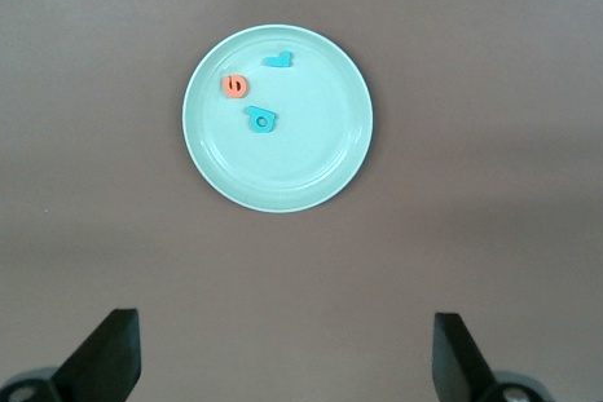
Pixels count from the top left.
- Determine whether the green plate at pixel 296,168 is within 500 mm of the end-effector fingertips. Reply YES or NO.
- YES
